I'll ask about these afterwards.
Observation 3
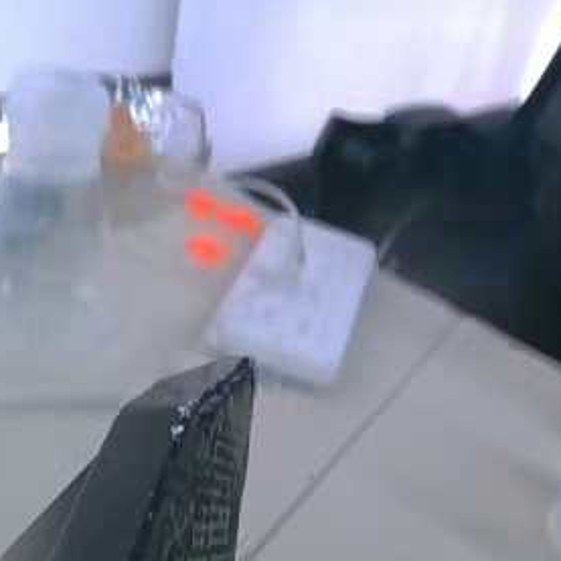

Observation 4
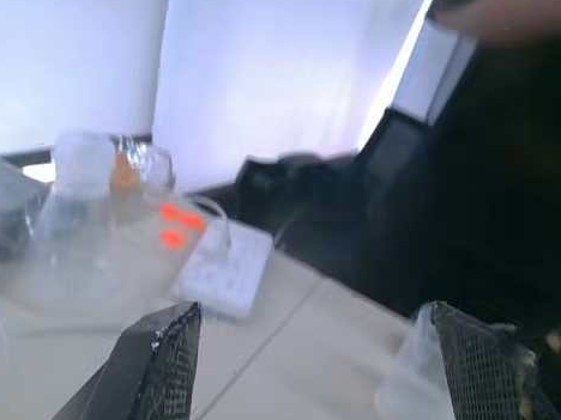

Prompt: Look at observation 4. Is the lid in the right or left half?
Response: left

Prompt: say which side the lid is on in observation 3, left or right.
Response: left

